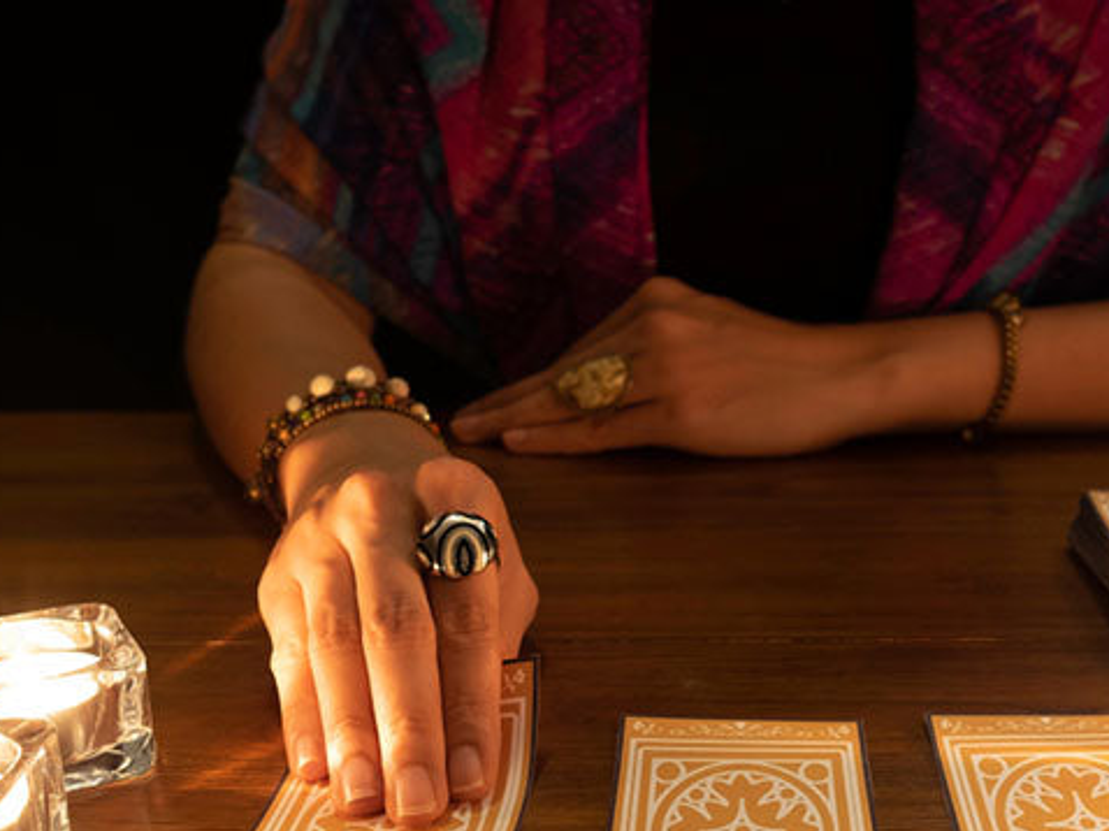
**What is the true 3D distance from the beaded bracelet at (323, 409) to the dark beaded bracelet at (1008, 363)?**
around 27.5 centimeters

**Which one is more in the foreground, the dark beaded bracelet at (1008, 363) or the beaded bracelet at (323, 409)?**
the beaded bracelet

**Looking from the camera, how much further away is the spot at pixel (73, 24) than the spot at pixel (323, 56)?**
around 23.4 centimeters

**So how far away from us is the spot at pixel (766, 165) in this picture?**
around 89.2 centimeters

